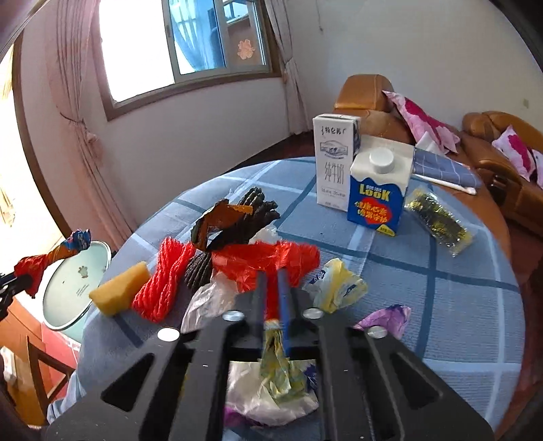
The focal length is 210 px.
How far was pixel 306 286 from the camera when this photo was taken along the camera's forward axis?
14.1cm

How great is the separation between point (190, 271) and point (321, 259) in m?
0.143

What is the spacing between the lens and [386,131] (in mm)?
849

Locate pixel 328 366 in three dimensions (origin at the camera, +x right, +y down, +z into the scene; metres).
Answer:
(0.018, 0.042, 0.049)

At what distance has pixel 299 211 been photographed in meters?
0.305

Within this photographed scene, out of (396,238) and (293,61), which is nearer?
(396,238)

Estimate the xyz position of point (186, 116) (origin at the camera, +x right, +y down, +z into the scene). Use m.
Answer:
(-0.592, -0.764, 1.288)

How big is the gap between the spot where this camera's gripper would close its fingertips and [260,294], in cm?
3.8

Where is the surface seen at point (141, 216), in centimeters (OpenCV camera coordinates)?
(-86.2, -4.1, 123.6)

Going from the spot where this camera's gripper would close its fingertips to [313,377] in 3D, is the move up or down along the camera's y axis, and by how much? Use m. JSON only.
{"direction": "down", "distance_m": 0.055}

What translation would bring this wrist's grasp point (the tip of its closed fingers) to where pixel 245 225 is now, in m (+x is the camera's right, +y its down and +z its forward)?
(-0.017, -0.035, 0.018)

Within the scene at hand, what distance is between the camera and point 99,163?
806 millimetres

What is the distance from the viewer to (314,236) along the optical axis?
0.260m

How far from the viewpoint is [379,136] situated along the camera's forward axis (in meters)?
0.848

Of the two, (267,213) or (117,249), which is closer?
(267,213)

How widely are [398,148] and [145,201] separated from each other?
142.7 cm

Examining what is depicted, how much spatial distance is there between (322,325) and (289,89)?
8.251 ft

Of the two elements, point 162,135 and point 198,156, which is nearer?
point 162,135

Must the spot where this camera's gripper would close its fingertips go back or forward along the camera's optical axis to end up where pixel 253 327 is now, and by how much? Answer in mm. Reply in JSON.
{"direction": "back", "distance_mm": 57}

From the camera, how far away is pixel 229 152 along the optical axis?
1.740m

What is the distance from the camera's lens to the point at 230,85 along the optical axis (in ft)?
4.899

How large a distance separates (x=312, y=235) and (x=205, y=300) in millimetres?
163

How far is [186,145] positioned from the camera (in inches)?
54.24

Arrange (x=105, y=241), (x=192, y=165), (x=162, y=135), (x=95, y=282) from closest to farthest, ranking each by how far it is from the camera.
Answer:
1. (x=95, y=282)
2. (x=105, y=241)
3. (x=162, y=135)
4. (x=192, y=165)

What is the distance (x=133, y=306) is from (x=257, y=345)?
185mm

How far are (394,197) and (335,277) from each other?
0.450ft

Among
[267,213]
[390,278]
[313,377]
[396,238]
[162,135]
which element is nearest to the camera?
[313,377]
